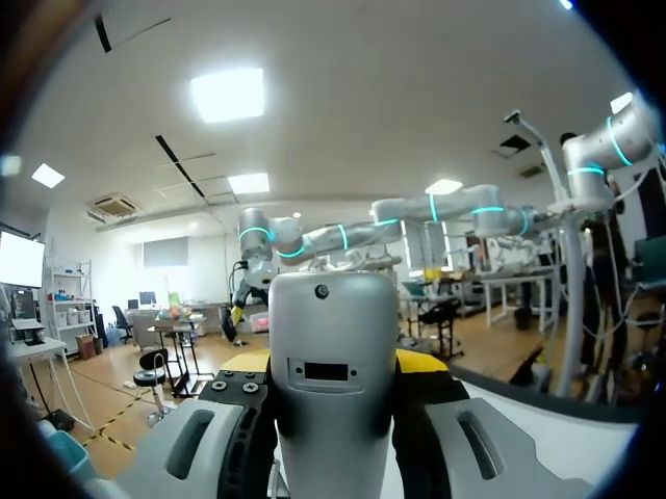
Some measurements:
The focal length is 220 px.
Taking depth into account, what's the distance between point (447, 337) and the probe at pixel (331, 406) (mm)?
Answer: roughly 2873 millimetres
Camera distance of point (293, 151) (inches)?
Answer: roughly 96.9 inches
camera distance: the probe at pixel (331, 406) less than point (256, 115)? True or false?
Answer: true
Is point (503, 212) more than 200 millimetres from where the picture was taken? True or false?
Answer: true
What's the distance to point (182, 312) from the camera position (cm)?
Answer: roughly 177.4 centimetres
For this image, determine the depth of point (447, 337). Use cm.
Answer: roughly 239.7 centimetres
